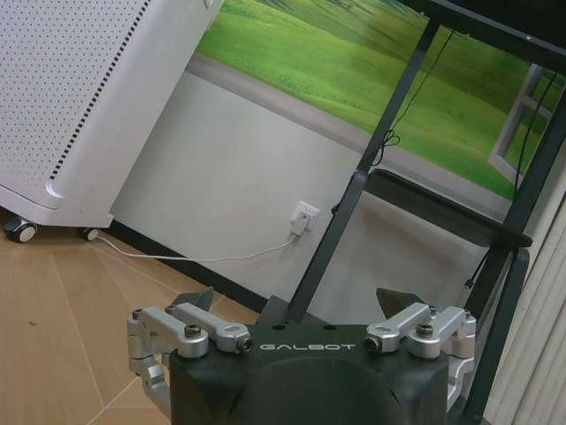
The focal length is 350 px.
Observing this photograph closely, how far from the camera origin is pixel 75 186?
85.7cm

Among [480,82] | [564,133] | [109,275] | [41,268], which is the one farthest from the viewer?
[480,82]

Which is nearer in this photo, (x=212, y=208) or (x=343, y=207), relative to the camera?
(x=343, y=207)

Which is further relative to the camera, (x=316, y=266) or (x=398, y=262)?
(x=398, y=262)

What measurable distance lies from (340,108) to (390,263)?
23.52 inches

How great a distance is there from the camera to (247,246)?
1.268m

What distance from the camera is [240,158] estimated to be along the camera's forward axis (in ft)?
4.224

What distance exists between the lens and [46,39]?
821 mm

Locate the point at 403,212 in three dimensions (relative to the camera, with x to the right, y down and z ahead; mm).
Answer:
(456, -9, 1255)

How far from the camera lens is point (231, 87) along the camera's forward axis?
1.302 metres

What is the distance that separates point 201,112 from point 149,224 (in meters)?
0.463

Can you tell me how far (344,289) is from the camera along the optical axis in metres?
1.251

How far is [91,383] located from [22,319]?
16.9cm

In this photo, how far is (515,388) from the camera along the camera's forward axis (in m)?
1.062

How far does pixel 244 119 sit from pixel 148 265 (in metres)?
0.625

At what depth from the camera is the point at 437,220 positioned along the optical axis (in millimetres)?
1128

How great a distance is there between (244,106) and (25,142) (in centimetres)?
71.7

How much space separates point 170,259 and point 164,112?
0.554 metres

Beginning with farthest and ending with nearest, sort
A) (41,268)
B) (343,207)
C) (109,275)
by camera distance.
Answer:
(343,207)
(109,275)
(41,268)

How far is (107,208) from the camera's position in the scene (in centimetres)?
105.8

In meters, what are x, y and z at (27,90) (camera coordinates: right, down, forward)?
(-0.594, -0.297, 0.815)

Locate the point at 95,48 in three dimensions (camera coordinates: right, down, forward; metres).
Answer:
(-0.433, -0.398, 0.816)
